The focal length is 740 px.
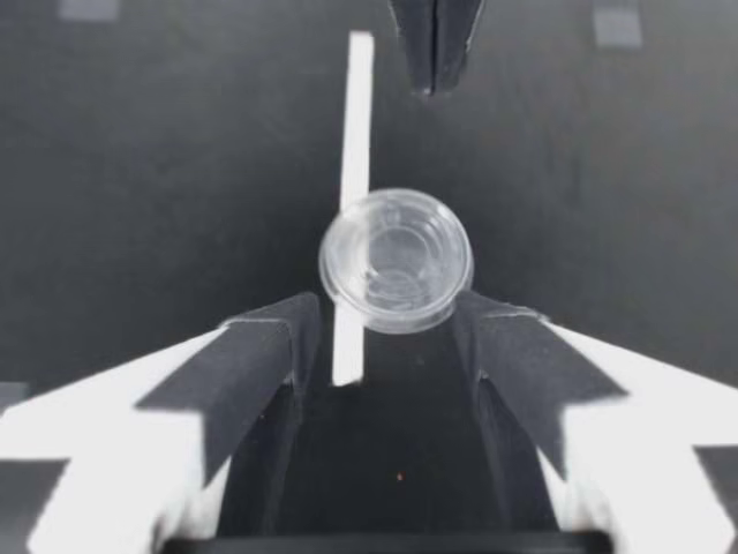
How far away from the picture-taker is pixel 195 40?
0.940ft

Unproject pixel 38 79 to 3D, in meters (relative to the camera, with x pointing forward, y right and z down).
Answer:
(0.276, -0.133, -0.073)

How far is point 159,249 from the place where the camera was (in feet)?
0.82

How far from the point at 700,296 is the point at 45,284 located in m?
0.22

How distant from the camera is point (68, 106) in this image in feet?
0.89

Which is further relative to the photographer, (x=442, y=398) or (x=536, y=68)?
(x=536, y=68)

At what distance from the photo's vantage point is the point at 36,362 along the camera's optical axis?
0.756 feet

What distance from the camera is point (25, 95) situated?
27.3 cm

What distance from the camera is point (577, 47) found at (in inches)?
11.53

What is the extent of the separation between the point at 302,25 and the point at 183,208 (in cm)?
9.1

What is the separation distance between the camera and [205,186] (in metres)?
0.26

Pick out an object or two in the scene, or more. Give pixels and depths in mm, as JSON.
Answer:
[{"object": "white strip", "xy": [356, 140], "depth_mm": 270}, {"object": "cup", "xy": [397, 259], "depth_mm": 224}]

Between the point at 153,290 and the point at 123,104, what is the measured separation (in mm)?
78

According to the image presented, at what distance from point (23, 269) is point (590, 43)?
227 millimetres

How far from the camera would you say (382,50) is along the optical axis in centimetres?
28.7

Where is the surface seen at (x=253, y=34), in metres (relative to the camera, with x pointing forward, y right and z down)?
(0.289, -0.054, -0.094)

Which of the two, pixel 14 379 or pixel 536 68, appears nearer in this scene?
pixel 14 379
